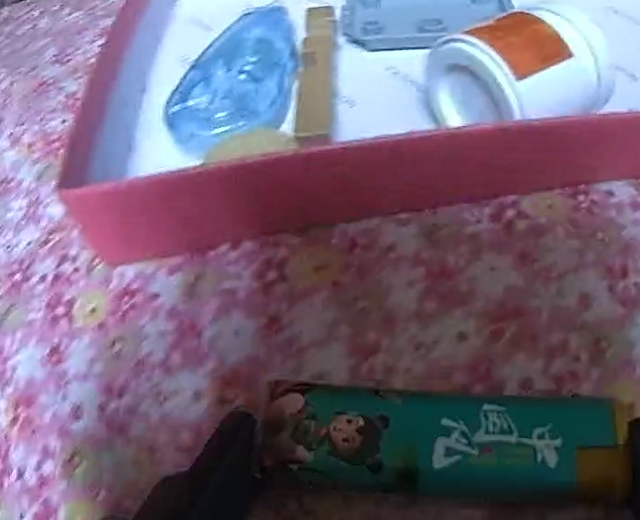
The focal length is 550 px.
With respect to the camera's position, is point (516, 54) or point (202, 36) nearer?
point (516, 54)

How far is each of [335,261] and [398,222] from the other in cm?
2.1

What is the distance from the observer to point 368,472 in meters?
0.102

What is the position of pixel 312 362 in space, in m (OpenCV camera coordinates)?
(-0.002, 0.024, 0.129)

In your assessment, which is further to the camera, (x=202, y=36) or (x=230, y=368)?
(x=202, y=36)

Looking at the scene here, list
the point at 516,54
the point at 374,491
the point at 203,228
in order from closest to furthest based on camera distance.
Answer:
the point at 374,491
the point at 516,54
the point at 203,228

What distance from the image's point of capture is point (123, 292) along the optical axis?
15.1 cm

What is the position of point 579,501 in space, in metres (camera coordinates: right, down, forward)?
(0.053, 0.052, 0.099)

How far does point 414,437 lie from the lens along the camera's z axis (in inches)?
4.08

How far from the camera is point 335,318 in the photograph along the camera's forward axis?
13.5cm

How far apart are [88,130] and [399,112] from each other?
0.100 meters

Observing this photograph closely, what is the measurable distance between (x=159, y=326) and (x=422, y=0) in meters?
0.159

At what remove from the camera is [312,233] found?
15.1 centimetres

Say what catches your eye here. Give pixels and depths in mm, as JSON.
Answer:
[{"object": "pink tray", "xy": [461, 184], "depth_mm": 142}, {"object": "floral bedspread", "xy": [551, 291], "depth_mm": 129}, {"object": "teal lighter", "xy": [443, 446], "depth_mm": 101}, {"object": "grey plate", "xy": [425, 12], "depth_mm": 198}]

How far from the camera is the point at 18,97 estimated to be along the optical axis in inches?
8.94

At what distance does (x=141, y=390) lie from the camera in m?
0.132

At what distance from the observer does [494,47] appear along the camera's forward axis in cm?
12.5
